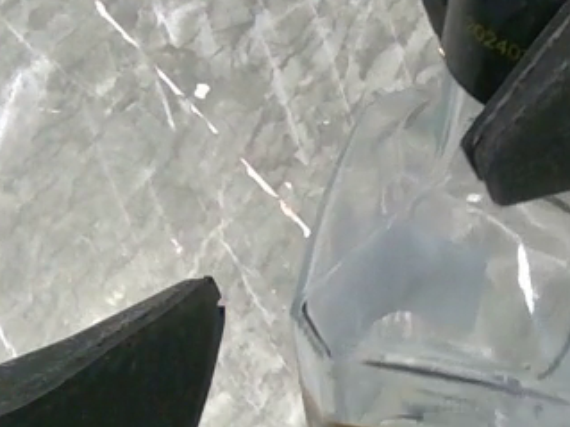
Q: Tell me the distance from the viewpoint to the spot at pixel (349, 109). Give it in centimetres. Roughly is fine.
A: 39 cm
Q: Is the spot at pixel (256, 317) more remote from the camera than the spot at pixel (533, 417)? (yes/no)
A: yes
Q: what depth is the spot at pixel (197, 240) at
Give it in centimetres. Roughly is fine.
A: 38 cm
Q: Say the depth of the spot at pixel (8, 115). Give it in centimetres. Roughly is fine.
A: 39 cm
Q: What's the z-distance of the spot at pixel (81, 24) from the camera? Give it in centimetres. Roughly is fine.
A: 39 cm
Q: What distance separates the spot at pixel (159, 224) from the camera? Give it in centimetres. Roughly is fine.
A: 38 cm
